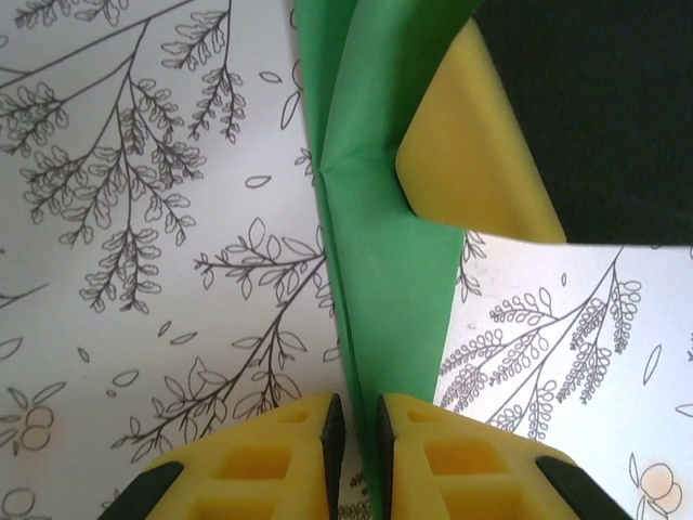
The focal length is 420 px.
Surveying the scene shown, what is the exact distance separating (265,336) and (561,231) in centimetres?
6.2

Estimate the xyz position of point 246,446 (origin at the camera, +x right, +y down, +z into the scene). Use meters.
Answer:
(-0.017, 0.031, 0.069)

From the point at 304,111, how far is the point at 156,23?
0.037m

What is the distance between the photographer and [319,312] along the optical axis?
9.5 centimetres

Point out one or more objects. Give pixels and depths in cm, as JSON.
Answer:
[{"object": "thin bright-green paper", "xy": [379, 283], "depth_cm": 9.7}]

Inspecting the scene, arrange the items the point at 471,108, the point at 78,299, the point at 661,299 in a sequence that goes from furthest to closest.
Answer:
1. the point at 661,299
2. the point at 78,299
3. the point at 471,108

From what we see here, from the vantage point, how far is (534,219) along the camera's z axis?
0.064 metres

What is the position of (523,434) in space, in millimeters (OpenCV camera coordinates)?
(42, 42, 102)

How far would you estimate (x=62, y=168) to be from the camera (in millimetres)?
88

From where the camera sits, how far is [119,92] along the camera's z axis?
0.090 meters

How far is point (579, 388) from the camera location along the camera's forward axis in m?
0.105

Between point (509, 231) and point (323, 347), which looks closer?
point (509, 231)

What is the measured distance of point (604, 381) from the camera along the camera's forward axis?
10.6cm

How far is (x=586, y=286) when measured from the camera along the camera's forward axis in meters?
0.106

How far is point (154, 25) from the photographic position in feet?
0.301

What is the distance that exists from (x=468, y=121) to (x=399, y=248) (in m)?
0.038

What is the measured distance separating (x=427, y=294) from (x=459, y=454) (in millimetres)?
38

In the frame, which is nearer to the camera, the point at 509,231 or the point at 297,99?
the point at 509,231
